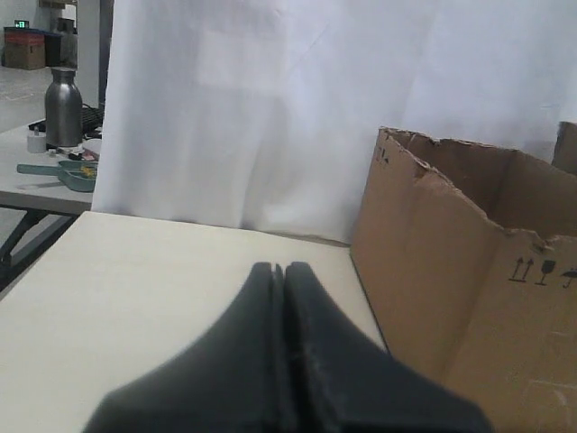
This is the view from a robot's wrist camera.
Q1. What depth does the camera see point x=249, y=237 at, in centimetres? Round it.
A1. Somewhere near 65 cm.

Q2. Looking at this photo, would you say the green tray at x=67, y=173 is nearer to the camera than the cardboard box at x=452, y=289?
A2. No.

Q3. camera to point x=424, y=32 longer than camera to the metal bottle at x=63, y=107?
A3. No.

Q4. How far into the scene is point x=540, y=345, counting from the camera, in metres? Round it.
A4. The camera is 0.31 m from point x=540, y=345.

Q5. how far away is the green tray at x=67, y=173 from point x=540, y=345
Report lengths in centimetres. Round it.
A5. Estimated: 61 cm.

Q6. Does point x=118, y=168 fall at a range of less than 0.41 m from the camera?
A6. No.

